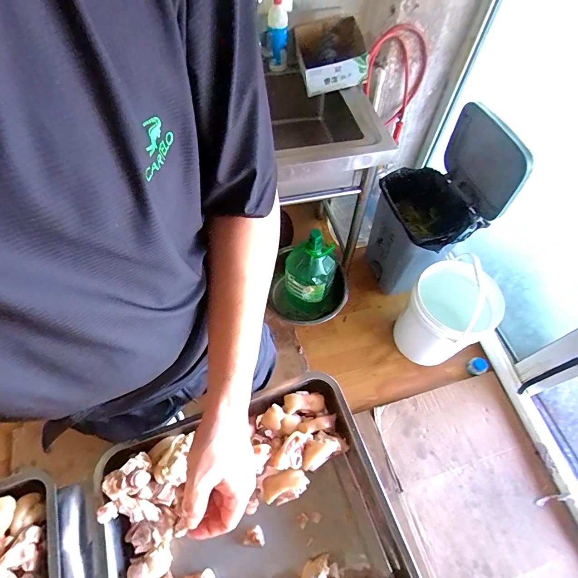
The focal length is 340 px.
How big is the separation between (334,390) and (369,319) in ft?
3.63

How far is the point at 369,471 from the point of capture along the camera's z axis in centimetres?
50.7

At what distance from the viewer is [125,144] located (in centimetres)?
19.2

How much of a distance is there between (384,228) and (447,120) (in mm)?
501

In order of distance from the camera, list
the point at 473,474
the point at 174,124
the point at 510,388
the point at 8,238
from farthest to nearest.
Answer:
the point at 510,388 > the point at 473,474 > the point at 174,124 > the point at 8,238

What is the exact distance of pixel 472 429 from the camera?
1342mm

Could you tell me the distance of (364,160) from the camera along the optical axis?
3.513ft

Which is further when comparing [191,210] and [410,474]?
[410,474]

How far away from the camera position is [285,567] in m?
0.50

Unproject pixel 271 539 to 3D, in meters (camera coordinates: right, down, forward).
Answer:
(-0.028, 0.390, 0.532)

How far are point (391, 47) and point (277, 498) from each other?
151.2 centimetres

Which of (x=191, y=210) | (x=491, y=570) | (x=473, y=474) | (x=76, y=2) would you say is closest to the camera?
(x=76, y=2)

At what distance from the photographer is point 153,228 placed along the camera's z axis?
0.788 feet

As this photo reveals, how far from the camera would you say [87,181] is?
7.50 inches

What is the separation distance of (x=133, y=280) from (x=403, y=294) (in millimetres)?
1558

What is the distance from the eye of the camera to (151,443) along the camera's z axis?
21.41 inches

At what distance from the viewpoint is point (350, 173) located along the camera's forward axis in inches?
44.80

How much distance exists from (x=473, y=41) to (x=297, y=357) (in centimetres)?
143.3

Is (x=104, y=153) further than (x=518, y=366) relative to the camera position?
No

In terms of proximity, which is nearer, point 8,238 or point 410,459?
point 8,238

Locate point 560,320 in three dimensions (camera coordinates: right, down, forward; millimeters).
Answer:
(980, 114, 1232)

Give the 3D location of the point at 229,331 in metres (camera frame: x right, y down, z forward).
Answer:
(-0.064, 0.046, 0.365)

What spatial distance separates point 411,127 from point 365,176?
0.73m
